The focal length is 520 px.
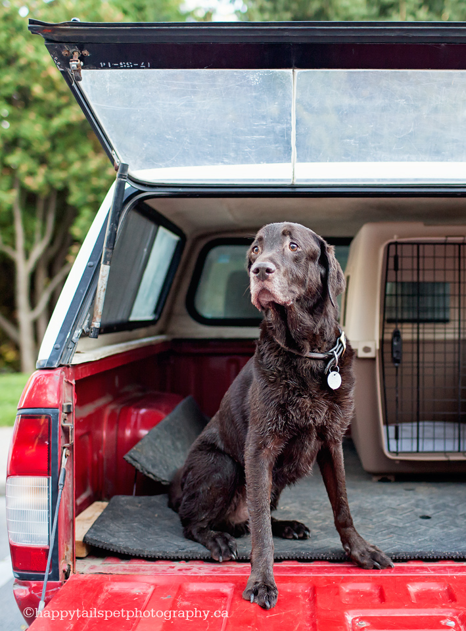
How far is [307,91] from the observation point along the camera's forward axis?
6.26ft

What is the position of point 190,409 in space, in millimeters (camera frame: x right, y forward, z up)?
(-303, 3666, -665)

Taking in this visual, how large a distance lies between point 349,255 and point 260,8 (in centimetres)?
1009

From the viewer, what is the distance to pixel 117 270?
2914mm

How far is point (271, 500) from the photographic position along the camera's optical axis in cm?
240

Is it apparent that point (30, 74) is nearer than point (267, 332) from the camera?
No

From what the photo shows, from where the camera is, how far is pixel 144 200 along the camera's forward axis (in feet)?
8.29

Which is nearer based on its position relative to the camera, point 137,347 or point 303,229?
point 303,229

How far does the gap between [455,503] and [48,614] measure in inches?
85.0

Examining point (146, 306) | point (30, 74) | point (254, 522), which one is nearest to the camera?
point (254, 522)

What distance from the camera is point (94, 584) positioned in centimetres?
178

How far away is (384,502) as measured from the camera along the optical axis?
9.34ft

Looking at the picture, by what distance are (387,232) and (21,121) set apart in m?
10.7

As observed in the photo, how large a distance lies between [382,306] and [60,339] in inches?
89.9

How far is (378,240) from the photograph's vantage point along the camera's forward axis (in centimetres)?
326

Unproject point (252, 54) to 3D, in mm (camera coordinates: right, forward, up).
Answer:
(67, 1751, 886)

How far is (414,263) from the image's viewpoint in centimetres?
357

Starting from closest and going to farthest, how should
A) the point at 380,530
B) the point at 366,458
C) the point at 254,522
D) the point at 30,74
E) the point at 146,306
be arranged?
the point at 254,522, the point at 380,530, the point at 366,458, the point at 146,306, the point at 30,74

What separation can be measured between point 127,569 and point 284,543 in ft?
2.44

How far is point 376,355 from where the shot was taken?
3230 mm

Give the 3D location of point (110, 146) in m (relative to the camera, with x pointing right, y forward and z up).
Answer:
(-0.53, 2.26, 0.74)

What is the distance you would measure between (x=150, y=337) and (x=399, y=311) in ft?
5.99

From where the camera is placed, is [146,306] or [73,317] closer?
[73,317]
